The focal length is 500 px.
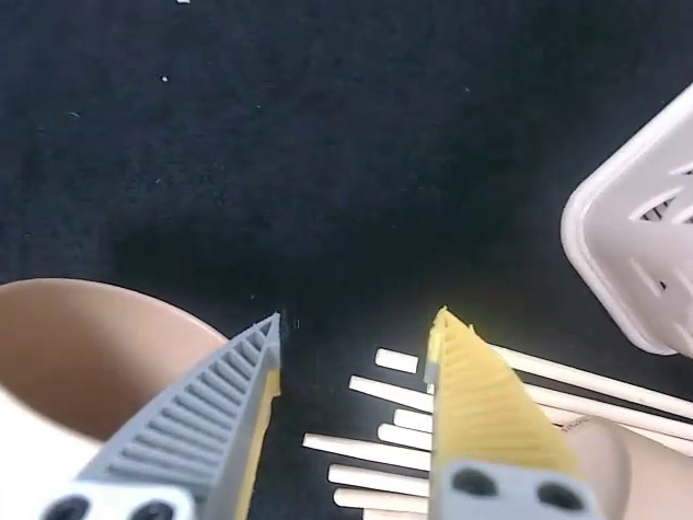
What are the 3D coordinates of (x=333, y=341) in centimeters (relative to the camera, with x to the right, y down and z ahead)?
(-0.4, 2.7, 16.7)

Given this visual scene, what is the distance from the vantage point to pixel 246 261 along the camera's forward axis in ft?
0.537

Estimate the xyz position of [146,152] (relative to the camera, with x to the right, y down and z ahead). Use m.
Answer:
(-0.065, -0.035, 0.160)

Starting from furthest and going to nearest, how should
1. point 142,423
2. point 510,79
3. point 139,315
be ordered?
point 510,79, point 139,315, point 142,423

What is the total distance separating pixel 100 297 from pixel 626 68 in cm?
18.2

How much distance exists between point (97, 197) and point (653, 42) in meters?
0.192

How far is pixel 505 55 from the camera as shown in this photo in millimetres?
167

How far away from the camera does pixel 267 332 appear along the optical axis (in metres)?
0.127

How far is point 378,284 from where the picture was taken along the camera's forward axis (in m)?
0.169

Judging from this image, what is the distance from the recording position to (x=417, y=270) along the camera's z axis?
17.0cm

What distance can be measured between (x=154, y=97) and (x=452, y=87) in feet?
0.320

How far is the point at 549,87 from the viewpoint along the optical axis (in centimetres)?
16.9

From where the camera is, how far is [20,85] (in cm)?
15.6

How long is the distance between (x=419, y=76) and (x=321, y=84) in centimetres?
3.3

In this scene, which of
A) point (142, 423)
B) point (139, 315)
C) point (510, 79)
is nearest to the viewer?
point (142, 423)

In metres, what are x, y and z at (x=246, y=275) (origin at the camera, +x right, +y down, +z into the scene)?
(-0.033, 0.005, 0.164)

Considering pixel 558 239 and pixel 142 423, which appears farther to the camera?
pixel 558 239

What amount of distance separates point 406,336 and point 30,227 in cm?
12.8

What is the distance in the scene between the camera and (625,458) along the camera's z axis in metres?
0.145

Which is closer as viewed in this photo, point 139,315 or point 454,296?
point 139,315

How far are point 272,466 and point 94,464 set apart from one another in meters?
0.099

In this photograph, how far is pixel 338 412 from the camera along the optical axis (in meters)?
0.170

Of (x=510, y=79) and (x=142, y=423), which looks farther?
(x=510, y=79)
